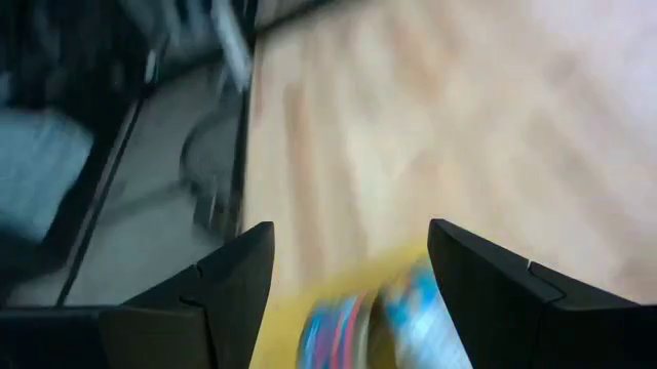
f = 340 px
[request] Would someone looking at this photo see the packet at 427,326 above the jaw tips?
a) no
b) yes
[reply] a
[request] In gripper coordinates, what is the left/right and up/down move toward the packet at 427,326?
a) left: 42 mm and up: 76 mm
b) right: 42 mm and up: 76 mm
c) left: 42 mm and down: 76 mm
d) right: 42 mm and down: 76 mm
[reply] d
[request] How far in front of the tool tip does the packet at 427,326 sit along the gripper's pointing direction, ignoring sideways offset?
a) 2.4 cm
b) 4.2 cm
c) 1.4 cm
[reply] b
